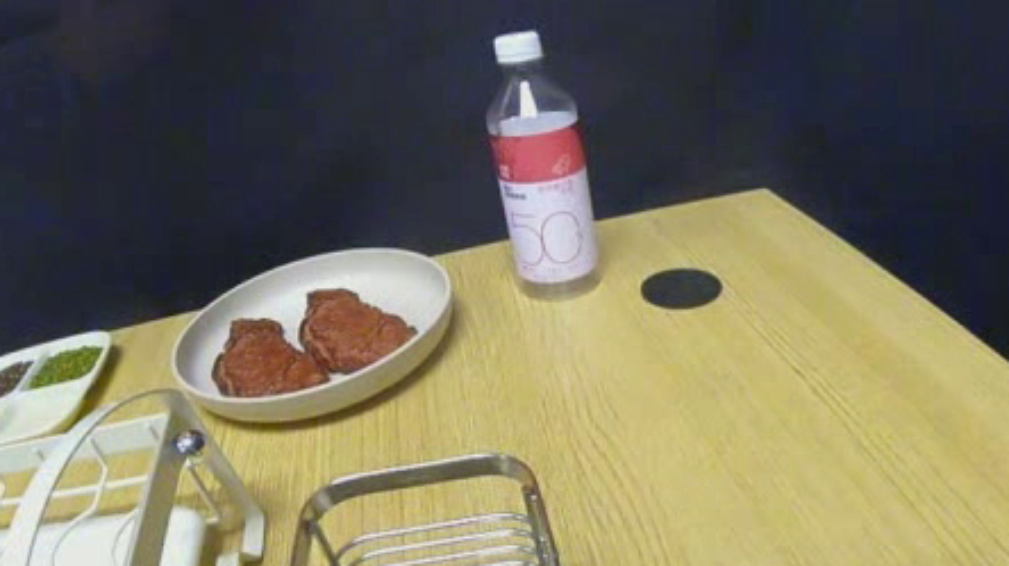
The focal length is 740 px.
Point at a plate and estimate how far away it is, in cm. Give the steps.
Position in the image: (396, 278)
Edges: (177, 376), (450, 298)
Size in the image = √((450 - 177)² + (376 - 298)²) = 284 px
Real size ≈ 19.3 cm
Distance from the camera = focal length · real size / size in the image = 740 · 19.3 / 284 = 50.3 cm
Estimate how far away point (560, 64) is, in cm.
56.5
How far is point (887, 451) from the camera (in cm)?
29.5
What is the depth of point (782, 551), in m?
0.260
